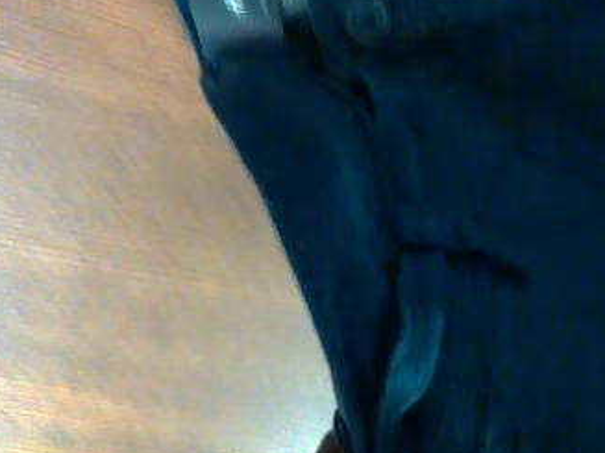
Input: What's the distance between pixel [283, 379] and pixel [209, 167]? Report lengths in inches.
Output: about 3.9 inches
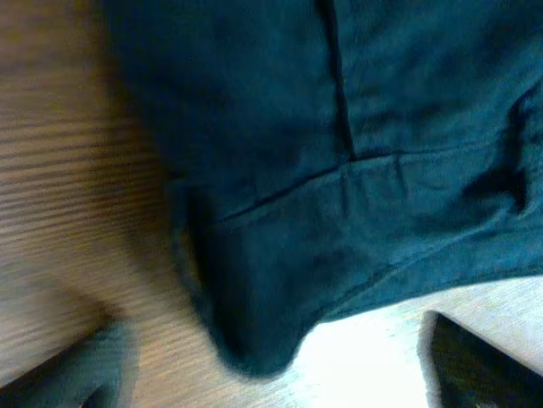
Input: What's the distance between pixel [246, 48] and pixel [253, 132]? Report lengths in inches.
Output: about 0.8 inches
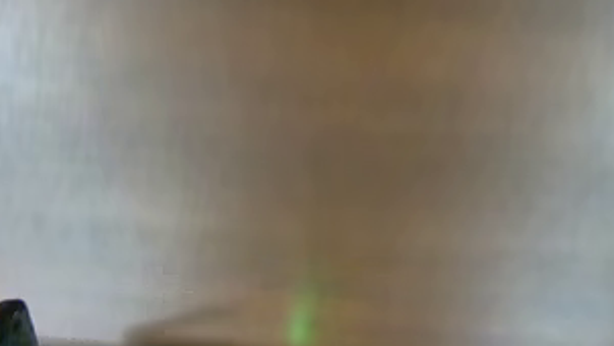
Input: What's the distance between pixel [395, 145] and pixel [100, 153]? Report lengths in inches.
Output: about 4.7 inches
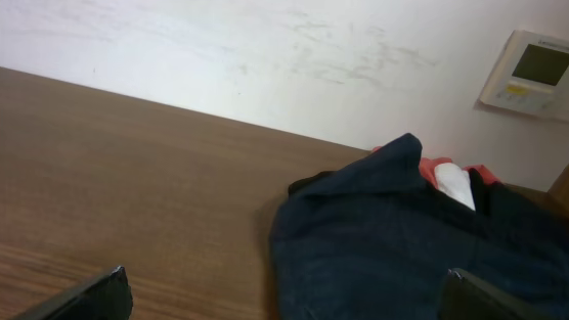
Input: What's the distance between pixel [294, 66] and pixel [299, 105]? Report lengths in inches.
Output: about 2.8 inches
